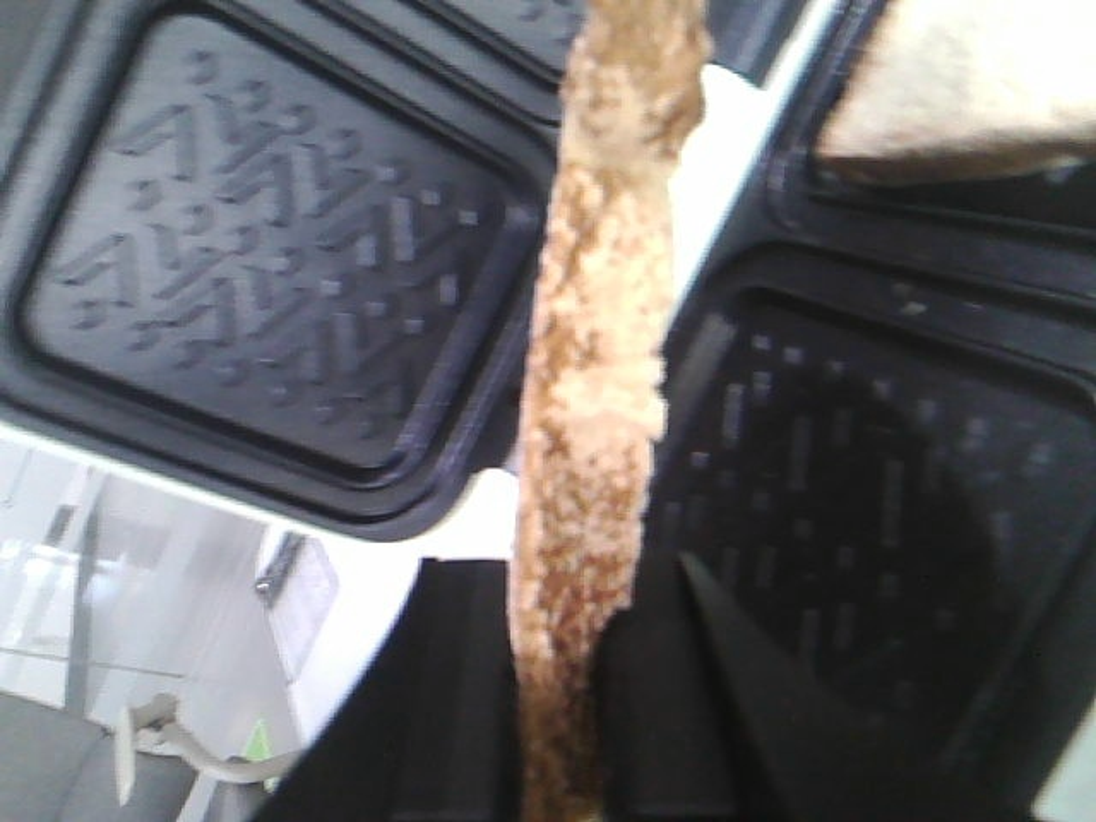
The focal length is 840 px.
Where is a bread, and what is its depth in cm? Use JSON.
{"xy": [591, 403], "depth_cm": 9.1}
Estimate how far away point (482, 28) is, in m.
0.218
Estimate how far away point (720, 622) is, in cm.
9.6
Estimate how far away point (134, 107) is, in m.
0.204
